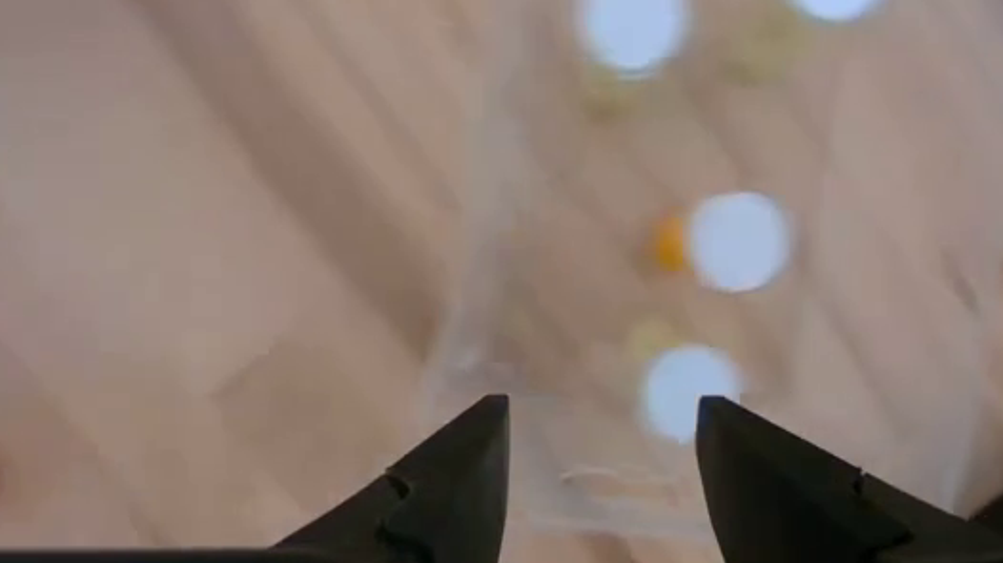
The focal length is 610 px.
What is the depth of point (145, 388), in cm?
22.6
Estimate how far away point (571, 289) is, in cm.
22.5
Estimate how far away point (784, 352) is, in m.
0.23
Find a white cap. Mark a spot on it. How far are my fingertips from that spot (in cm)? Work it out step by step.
Where the fingertips would meet: pixel (611, 418), depth ~ 10.9 cm
White cap: pixel (635, 2), depth ~ 15.3 cm
Forward = object depth - fingertip depth = 15.3 - 10.9 = 4.4 cm
Right of the fingertips ~ 1.1 cm
Down from the fingertips ~ -9.7 cm
Straight-line distance = sqrt(forward**2 + right**2 + down**2) = sqrt(4.4**2 + 1.1**2 + (-9.7)**2) = 10.7 cm
